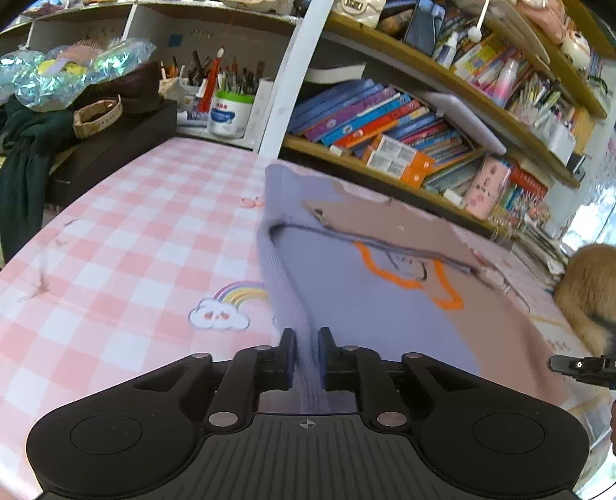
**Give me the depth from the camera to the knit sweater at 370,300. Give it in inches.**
9 inches

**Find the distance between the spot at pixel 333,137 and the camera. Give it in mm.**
600 millimeters

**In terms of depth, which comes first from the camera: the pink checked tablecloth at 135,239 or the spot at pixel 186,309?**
the spot at pixel 186,309

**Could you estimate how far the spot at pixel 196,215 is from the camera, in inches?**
11 inches

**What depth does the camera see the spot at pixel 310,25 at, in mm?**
385 millimeters

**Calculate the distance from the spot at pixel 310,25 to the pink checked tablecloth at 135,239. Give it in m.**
0.47 meters

